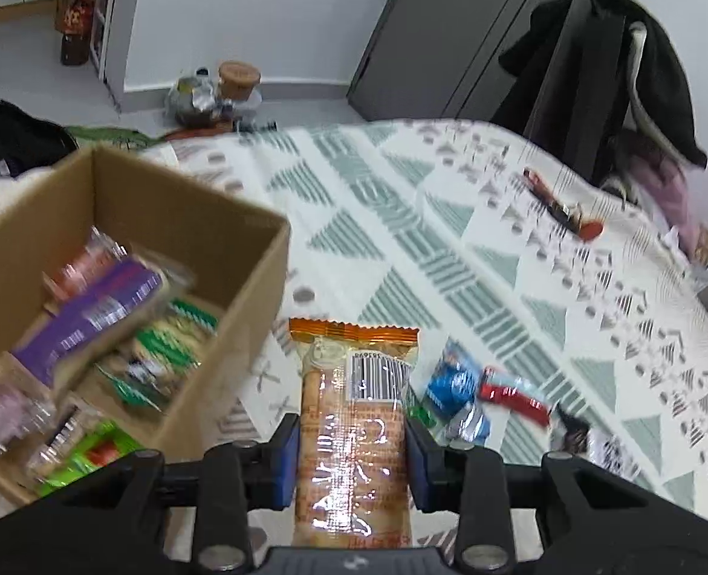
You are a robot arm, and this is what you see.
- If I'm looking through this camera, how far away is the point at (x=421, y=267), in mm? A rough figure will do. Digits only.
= 431
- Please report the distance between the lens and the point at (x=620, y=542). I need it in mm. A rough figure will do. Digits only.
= 54
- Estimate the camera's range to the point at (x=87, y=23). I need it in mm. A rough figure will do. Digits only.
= 1187
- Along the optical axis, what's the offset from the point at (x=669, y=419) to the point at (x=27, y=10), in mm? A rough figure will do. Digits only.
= 1047
